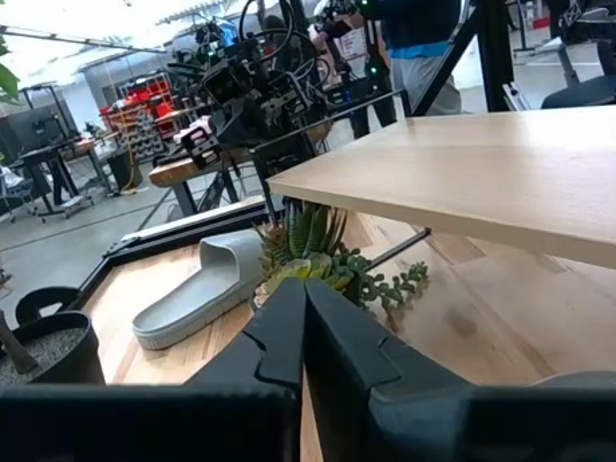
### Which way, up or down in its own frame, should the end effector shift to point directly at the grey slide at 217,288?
down

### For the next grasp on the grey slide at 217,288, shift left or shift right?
left

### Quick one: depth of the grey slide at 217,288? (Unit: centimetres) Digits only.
52.8

